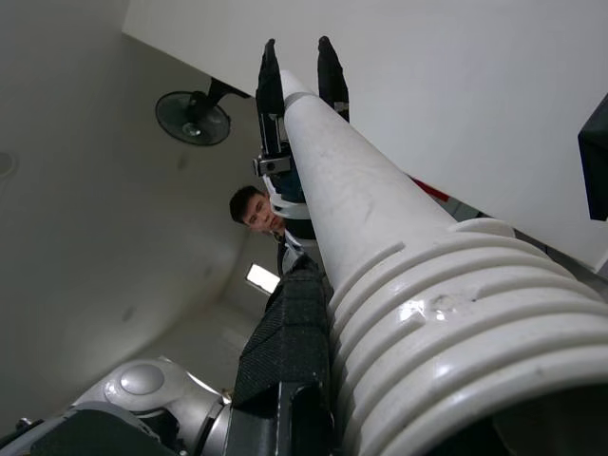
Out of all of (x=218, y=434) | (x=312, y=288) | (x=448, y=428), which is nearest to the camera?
(x=448, y=428)

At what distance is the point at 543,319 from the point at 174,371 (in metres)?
0.343

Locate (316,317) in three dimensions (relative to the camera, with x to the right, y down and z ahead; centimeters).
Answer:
(0.2, 1.7, 7.0)

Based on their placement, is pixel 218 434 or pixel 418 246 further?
pixel 218 434

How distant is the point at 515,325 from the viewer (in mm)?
63

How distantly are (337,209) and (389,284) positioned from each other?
0.041 meters

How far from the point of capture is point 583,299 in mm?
68

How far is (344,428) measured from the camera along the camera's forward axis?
67 millimetres

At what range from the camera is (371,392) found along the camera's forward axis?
6.5cm

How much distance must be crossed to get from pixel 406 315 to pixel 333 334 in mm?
13

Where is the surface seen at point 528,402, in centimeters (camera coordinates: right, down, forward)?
(3.6, 2.8, 6.1)

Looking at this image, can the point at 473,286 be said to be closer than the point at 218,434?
Yes

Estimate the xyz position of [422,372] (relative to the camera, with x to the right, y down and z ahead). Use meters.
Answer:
(0.019, 0.024, 0.061)

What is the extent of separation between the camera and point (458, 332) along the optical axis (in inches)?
2.49

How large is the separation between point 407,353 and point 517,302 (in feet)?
0.070

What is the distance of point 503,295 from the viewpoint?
68 mm

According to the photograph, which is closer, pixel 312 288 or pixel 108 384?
pixel 312 288

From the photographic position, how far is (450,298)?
0.067 m

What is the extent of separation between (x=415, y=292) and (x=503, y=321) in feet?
0.050

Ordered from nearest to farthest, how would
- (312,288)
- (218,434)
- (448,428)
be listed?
(448,428) → (312,288) → (218,434)

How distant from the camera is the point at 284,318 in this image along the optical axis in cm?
7.1

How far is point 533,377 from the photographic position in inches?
2.24
